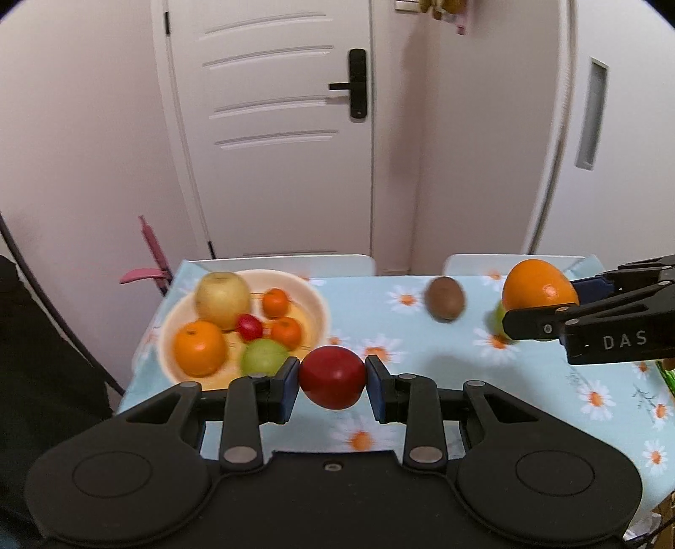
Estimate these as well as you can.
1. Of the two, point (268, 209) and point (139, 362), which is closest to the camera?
point (139, 362)
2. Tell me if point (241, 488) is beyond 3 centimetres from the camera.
Yes.
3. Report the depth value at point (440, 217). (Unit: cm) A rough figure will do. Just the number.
99
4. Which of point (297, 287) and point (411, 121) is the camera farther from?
point (411, 121)
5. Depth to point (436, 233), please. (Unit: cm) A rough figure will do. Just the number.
105
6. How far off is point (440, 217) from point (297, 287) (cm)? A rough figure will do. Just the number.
76
